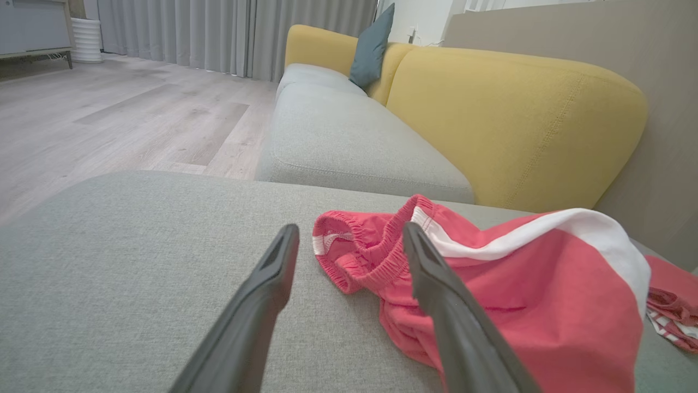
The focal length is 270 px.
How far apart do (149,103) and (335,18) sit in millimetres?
2383

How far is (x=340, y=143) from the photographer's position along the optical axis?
66.8 cm

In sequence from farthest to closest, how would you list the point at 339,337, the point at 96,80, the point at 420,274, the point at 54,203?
the point at 96,80 > the point at 54,203 > the point at 339,337 > the point at 420,274

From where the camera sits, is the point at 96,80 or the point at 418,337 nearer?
the point at 418,337

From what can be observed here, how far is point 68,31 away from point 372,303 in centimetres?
314.8

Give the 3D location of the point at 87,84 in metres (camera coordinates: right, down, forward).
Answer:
(-1.830, -0.868, 1.766)

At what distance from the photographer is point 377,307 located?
0.238 metres

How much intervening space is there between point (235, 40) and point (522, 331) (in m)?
3.745

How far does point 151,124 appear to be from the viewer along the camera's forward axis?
1.408m

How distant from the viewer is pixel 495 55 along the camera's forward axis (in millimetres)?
817

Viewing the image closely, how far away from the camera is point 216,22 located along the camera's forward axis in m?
2.887

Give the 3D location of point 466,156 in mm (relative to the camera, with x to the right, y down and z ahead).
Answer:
(359, -159, 813)

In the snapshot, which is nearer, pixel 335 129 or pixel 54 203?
pixel 54 203

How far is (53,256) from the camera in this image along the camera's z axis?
22.1 centimetres

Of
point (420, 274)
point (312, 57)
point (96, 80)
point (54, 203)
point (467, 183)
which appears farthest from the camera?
point (312, 57)

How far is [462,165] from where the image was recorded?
827 millimetres

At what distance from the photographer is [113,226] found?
0.265 m

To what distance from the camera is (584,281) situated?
0.159m

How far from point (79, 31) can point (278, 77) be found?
6.076 ft

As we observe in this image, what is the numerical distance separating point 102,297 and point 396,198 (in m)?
0.386

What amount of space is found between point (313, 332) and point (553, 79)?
0.734 metres

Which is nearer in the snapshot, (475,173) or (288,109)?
(475,173)

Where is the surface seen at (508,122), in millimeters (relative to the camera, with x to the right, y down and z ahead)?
(408, -221, 673)
